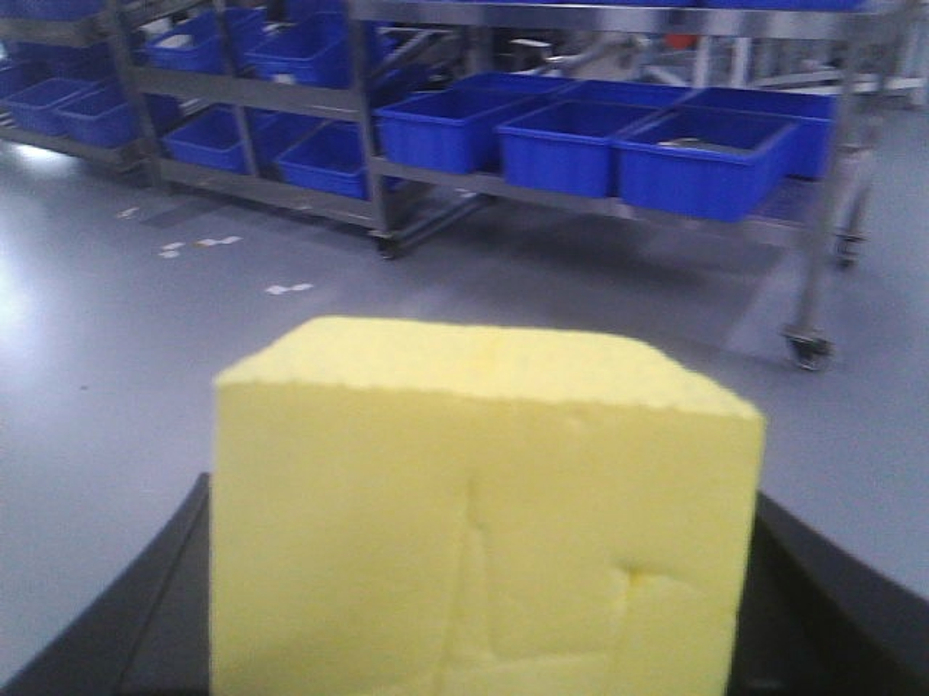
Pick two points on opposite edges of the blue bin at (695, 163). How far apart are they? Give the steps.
Physical size ≈ 45.0 cm
Endpoints: (620, 157), (785, 172)
Size in pixels = √((785 - 620)² + (172 - 157)²) = 166 px
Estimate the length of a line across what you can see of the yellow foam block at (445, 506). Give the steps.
Physical size ≈ 6.3 cm
Endpoints: (212, 506), (752, 506)
Size in pixels = 752 - 212 = 540 px
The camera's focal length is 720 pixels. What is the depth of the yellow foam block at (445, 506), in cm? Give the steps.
Distance from the camera = focal length × physical size / size in pixels = 720 × 6.3 / 540 = 8.4 cm
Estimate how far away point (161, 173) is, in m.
3.112
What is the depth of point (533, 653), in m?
0.085
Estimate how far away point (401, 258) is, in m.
2.545
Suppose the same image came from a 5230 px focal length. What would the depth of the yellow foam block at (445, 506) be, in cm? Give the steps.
Distance from the camera = focal length × physical size / size in pixels = 5230 × 6.3 / 540 = 61.0 cm
